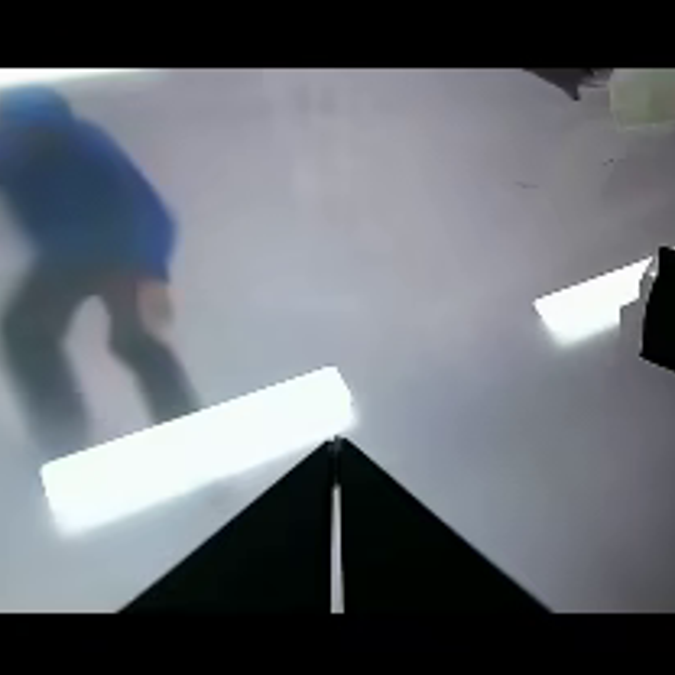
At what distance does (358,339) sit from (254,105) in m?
0.254

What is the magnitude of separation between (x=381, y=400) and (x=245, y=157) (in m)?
0.251

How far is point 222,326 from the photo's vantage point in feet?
1.937

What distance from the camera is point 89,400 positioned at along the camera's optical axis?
533 mm

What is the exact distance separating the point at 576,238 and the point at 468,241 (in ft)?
0.368

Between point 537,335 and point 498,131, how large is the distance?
0.237 m

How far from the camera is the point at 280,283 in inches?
24.58

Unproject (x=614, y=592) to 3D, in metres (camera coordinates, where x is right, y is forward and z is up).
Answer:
(0.201, 0.566, -0.185)

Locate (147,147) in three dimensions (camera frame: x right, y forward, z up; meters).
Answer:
(-0.161, 0.660, 0.161)

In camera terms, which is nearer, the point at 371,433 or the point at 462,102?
the point at 371,433

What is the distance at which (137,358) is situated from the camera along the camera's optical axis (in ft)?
1.832

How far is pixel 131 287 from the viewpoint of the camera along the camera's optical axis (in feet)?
1.925

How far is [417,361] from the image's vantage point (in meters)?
0.621

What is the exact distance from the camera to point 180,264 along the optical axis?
608 millimetres

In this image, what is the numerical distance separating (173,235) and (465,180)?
0.934 feet

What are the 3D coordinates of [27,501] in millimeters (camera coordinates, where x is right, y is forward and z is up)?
(-196, 486, -104)

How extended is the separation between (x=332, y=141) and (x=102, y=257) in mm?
247

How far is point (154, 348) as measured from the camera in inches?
22.26

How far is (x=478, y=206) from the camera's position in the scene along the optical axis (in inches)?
28.51
